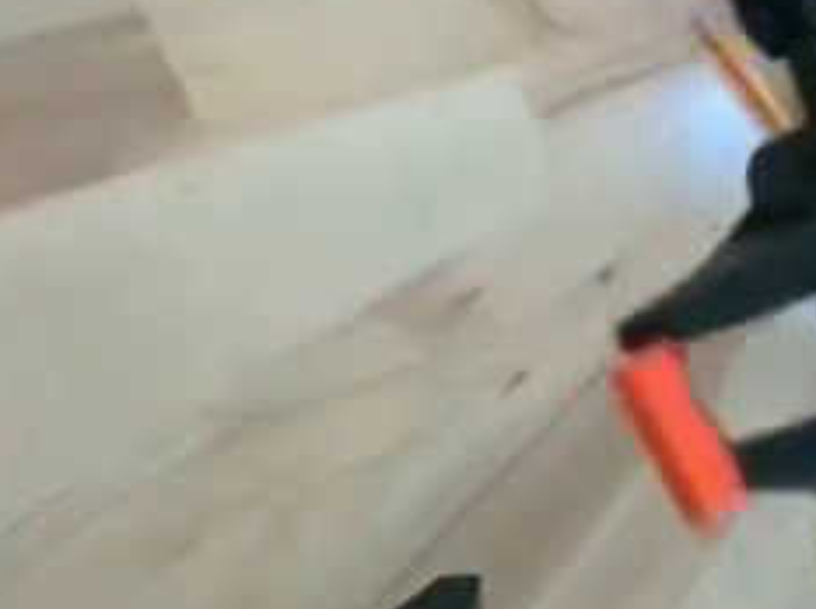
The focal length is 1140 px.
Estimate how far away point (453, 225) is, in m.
0.305
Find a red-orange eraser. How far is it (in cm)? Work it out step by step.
Position in the image: (684, 446)
Edges: (637, 352), (724, 524)
Size in the image = √((724 - 637)² + (524 - 352)²) = 193 px
True size ≈ 2.3 cm
Distance from the camera = focal length · true size / size in the image = 1140 · 2.3 / 193 = 13.6 cm
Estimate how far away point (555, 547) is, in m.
0.308
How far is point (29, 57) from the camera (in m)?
0.200
